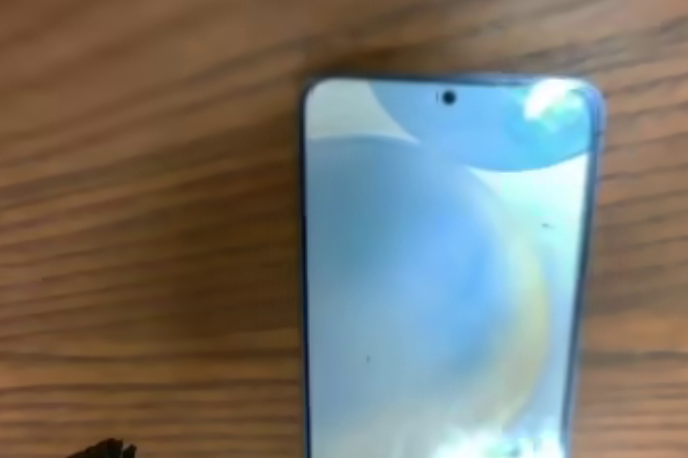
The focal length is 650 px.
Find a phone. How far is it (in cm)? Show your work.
Pixel: (449, 163)
Opposite edges: (304, 338), (575, 341)
Apparent span = sqrt((575 - 304)^2 + (341 - 338)^2) = 271 px
Physical span: about 7.4 cm
Depth = focal length * physical span / apparent span = 650 * 7.4 / 271 = 17.7 cm
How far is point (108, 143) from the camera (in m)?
0.171
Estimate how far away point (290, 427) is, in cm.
19.3
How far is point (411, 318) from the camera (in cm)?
17.4
